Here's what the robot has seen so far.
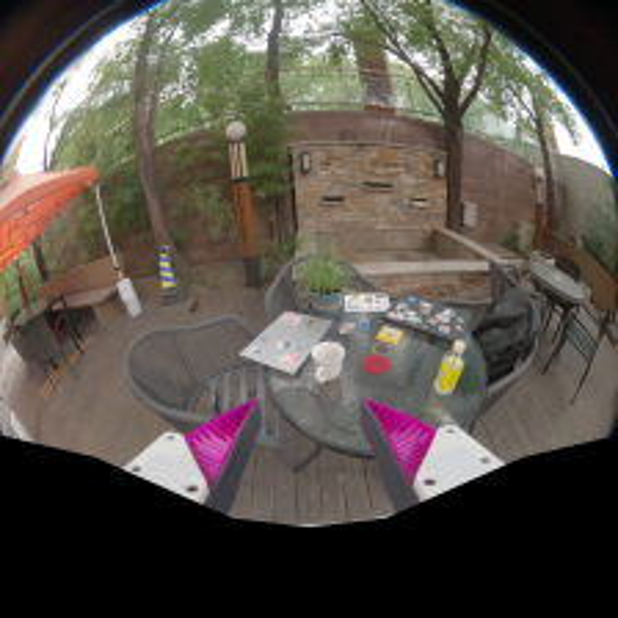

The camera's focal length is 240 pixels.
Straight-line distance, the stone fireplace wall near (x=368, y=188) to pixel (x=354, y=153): 0.60 meters.
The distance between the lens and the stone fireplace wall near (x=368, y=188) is 3.26 meters.
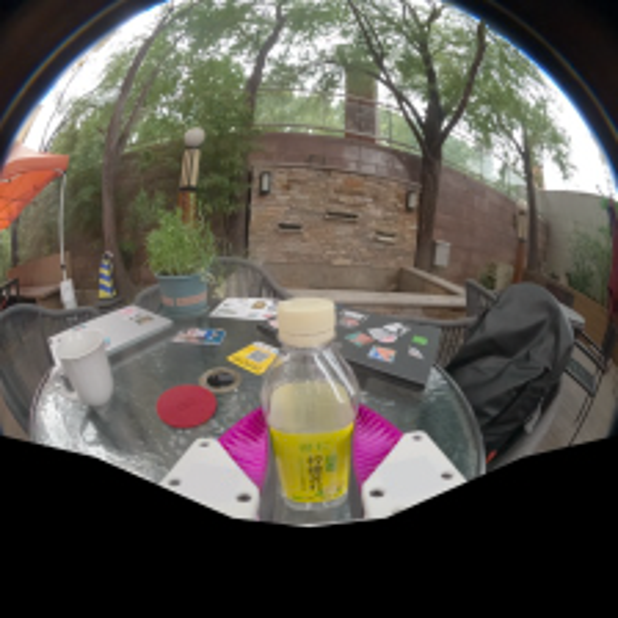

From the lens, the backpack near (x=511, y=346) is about 0.39 meters away.
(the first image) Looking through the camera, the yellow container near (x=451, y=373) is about 0.55 meters away.
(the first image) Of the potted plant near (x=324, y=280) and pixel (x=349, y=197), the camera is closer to the potted plant near (x=324, y=280).
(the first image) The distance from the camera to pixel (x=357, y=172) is 3.14 meters.
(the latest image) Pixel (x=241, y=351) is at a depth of 0.43 meters.
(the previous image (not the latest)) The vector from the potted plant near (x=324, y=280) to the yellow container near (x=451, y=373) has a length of 0.58 meters.
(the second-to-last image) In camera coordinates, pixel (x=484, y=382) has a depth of 0.60 meters.
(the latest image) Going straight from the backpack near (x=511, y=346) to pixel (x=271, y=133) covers 3.73 meters.
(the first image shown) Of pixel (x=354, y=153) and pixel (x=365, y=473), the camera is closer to pixel (x=365, y=473).
